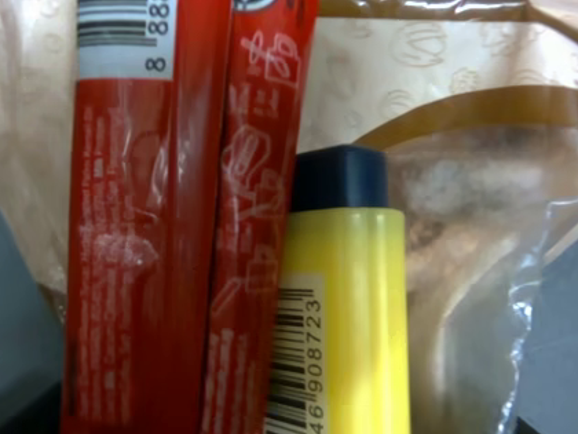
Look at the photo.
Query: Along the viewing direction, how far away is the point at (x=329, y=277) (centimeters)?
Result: Roughly 6.6 cm
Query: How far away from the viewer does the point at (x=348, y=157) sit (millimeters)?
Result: Roughly 66 mm
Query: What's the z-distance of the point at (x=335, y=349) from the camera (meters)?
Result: Roughly 0.066 m
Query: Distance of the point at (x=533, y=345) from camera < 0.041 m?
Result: Nope
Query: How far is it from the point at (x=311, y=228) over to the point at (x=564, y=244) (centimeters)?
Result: Roughly 6.3 cm
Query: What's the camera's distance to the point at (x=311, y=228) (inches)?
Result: Roughly 2.6 in
